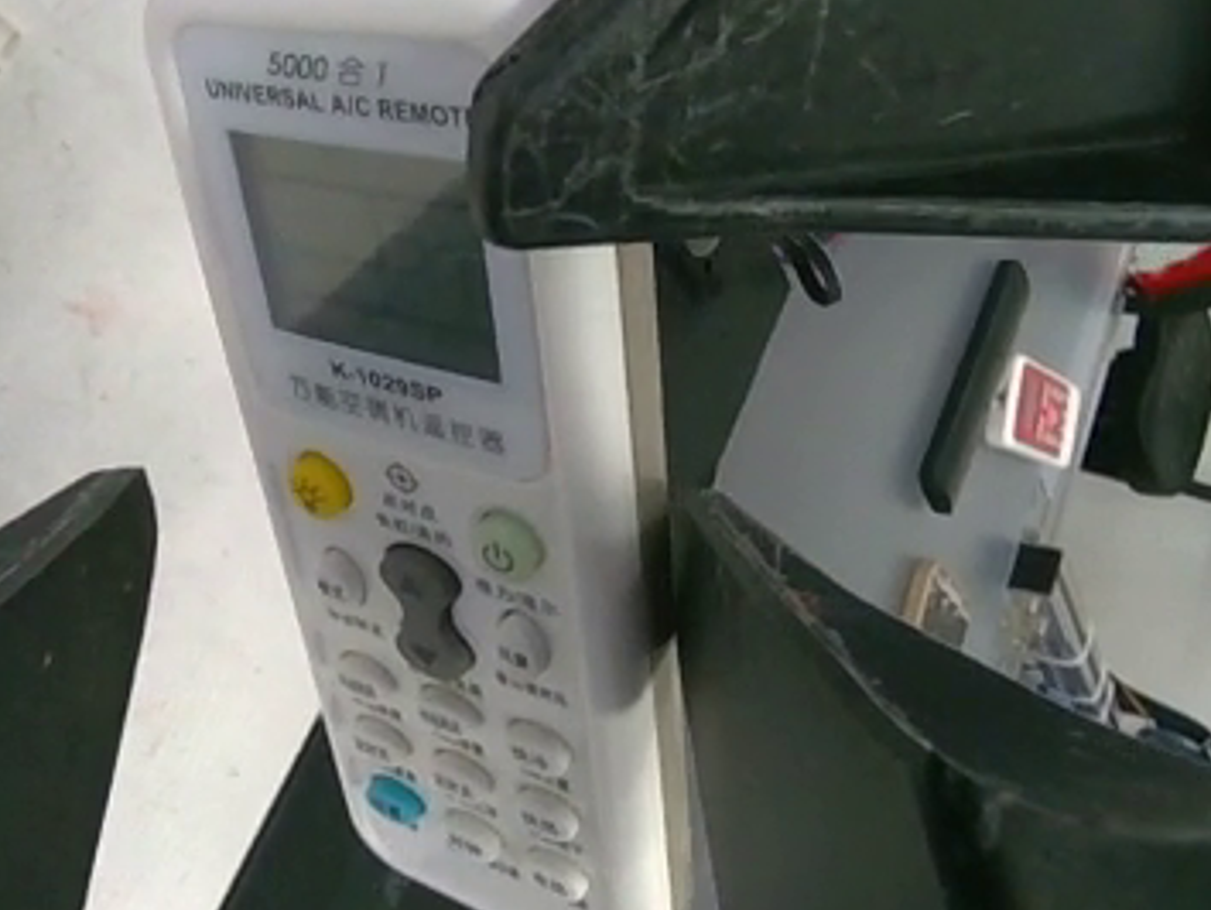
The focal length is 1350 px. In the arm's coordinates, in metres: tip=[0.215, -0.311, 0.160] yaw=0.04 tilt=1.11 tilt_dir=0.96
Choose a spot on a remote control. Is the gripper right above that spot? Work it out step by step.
Remote control: pixel (446, 391)
Spot straight below the gripper: (406, 512)
Offset right in the image ≈ -0.012 m (measured in the arm's xy plane; from this camera angle, the point appears right of the landing spot)
Offset up in the image ≈ 0.016 m
Image right, in the arm's axes = (cos(yaw), sin(yaw)) = (cos(0.04), sin(0.04)) = (0.999, 0.040)
Image up, in the arm's axes = (-sin(yaw), cos(yaw)) = (-0.040, 0.999)
Move = offset right * image right + offset up * image up = -0.012 * (0.999, 0.040) + 0.016 * (-0.040, 0.999) = (-0.013, 0.016) m
New position = tip + move = (0.215, -0.311) + (-0.013, 0.016) = (0.202, -0.295) m
Length of the move = sqrt((-0.013)^2 + 0.016^2) = 0.021 m
Lined up (within 0.02 m)? 0.021 >= 0.02, so no
